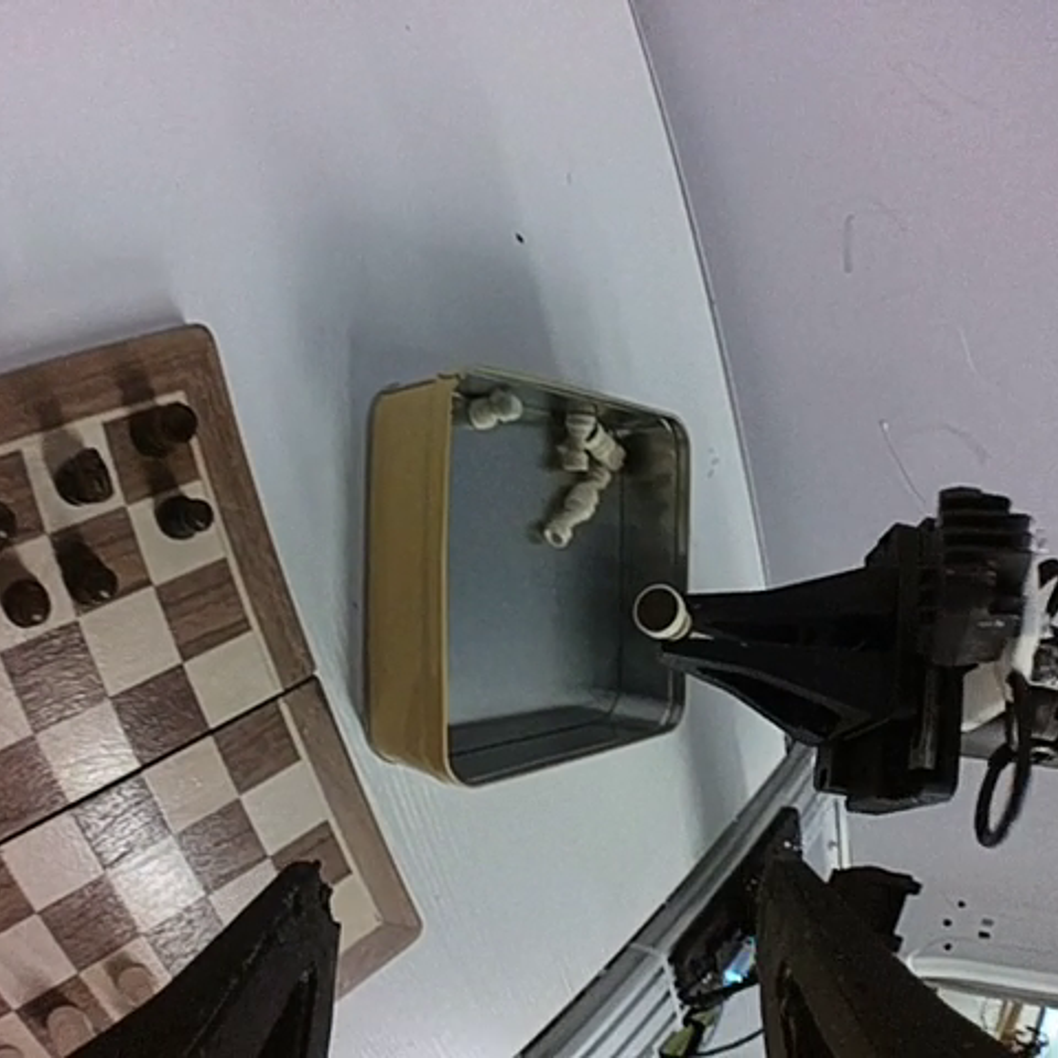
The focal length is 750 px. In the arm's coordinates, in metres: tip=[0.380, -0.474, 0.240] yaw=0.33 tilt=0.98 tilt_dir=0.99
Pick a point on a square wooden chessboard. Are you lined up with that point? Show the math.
Square wooden chessboard: pixel (115, 761)
Going straight down, the gripper lands at: (106, 703)
Error right in the picture ~ 0.002 m
Error up in the picture ~ -0.021 m
Picture right, in the arm's axes = (cos(yaw), sin(yaw)) = (cos(0.33), sin(0.33)) = (0.946, 0.324)
Picture up, in the arm's axes = (-sin(yaw), cos(yaw)) = (-0.324, 0.946)
Move = error right * picture right + error up * picture up = 0.002 * (0.946, 0.324) + (-0.021) * (-0.324, 0.946) = (0.009, -0.019) m
Target = tip + move = (0.380, -0.474) + (0.009, -0.019) = (0.389, -0.493) m
Distance to move = sqrt(0.009**2 + (-0.019)**2) = 0.021 m
Lined up (within 0.02 m)? 0.021 >= 0.02, so no
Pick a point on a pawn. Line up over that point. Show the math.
Pawn: pixel (184, 516)
Going straight down, the gripper lands at: (106, 703)
Error right in the picture ~ 0.026 m
Error up in the picture ~ 0.066 m
Picture right, in the arm's axes = (cos(yaw), sin(yaw)) = (cos(0.33), sin(0.33)) = (0.946, 0.324)
Picture up, in the arm's axes = (-sin(yaw), cos(yaw)) = (-0.324, 0.946)
Move = error right * picture right + error up * picture up = 0.026 * (0.946, 0.324) + 0.066 * (-0.324, 0.946) = (0.003, 0.071) m
Target = tip + move = (0.380, -0.474) + (0.003, 0.071) = (0.383, -0.403) m
Distance to move = sqrt(0.003**2 + 0.071**2) = 0.071 m
Lined up before the move (within 0.02 m)? 0.071 >= 0.02, so no
